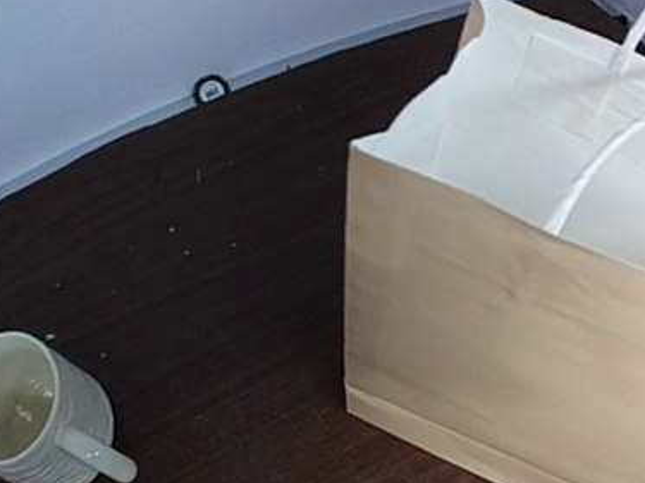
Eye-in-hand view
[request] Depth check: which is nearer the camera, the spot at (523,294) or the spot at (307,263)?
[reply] The spot at (523,294), it seems.
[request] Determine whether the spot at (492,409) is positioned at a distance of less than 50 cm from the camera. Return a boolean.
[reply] true
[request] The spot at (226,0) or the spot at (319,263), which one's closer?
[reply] the spot at (319,263)
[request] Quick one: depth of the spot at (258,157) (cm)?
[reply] 54 cm or so.
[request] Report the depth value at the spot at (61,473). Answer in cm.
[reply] It's 34 cm away.
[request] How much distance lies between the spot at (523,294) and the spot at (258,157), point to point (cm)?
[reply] I get 39 cm.
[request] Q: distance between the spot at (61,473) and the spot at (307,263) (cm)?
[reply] The distance is about 25 cm.
